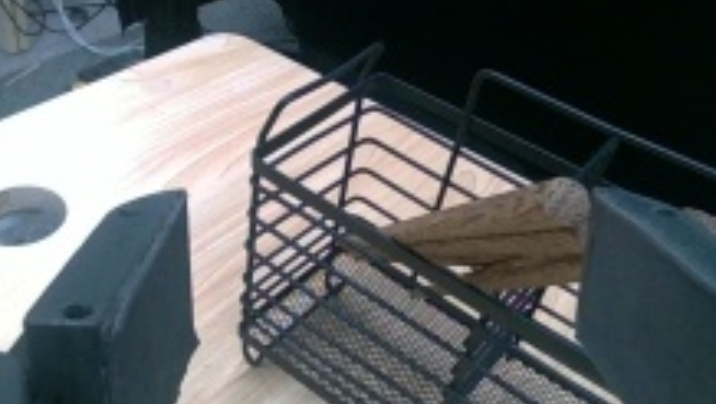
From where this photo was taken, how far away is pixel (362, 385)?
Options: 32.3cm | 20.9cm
32.3cm
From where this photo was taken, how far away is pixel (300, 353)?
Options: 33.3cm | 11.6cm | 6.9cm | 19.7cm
33.3cm
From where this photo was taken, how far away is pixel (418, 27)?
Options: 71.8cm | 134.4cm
134.4cm
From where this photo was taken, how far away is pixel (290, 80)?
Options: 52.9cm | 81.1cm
52.9cm
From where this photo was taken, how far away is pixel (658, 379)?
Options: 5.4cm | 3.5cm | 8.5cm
8.5cm
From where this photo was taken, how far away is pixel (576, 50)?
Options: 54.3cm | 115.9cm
115.9cm
